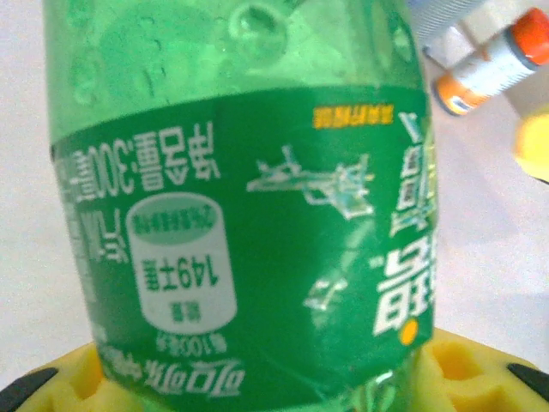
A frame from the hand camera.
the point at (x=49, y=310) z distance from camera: 6.2 inches.
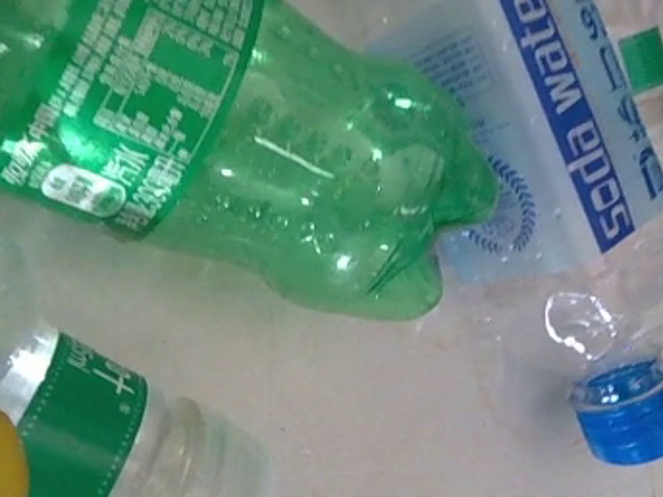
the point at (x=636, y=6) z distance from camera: 9.1 inches.
